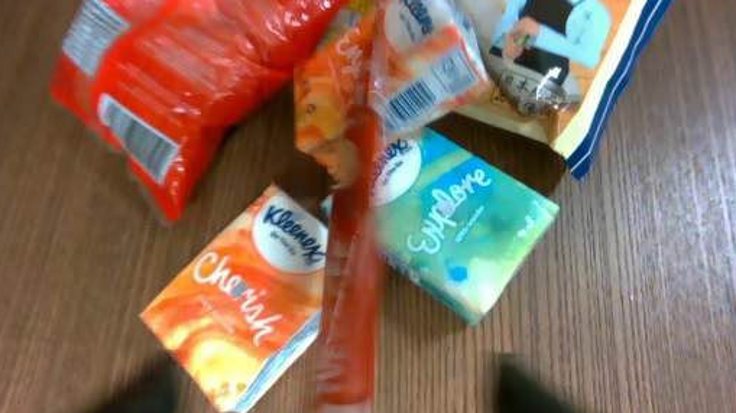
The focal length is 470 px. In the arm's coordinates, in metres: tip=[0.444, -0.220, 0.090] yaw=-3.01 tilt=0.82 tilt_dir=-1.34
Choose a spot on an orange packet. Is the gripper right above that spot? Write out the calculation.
Orange packet: at (232, 316)
Where the gripper would land: (344, 376)
Gap right in the picture ≈ -0.047 m
Gap up in the picture ≈ 0.021 m
Picture right, in the arm's axes = (cos(yaw), sin(yaw)) = (cos(-3.01), sin(-3.01)) = (-0.991, -0.131)
Picture up, in the arm's axes = (-sin(yaw), cos(yaw)) = (0.131, -0.991)
Move = gap right × picture right + gap up × picture up = -0.047 × (-0.991, -0.131) + 0.021 × (0.131, -0.991) = (0.049, -0.015) m
New position = tip + move = (0.444, -0.220) + (0.049, -0.015) = (0.493, -0.235) m
Length of the move = √(0.049² + (-0.015)²) = 0.051 m
Lined up (within 0.02 m)? 0.051 ≥ 0.02, so no
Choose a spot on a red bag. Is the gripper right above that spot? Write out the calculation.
Red bag: at (203, 16)
Where the gripper would land: (344, 376)
Gap right in the picture ≈ -0.064 m
Gap up in the picture ≈ 0.144 m
Picture right, in the arm's axes = (cos(yaw), sin(yaw)) = (cos(-3.01), sin(-3.01)) = (-0.991, -0.131)
Picture up, in the arm's axes = (-sin(yaw), cos(yaw)) = (0.131, -0.991)
Move = gap right × picture right + gap up × picture up = -0.064 × (-0.991, -0.131) + 0.144 × (0.131, -0.991) = (0.082, -0.134) m
New position = tip + move = (0.444, -0.220) + (0.082, -0.134) = (0.526, -0.354) m
Length of the move = √(0.082² + (-0.134)²) = 0.157 m
Lined up (within 0.02 m)? 0.157 ≥ 0.02, so no
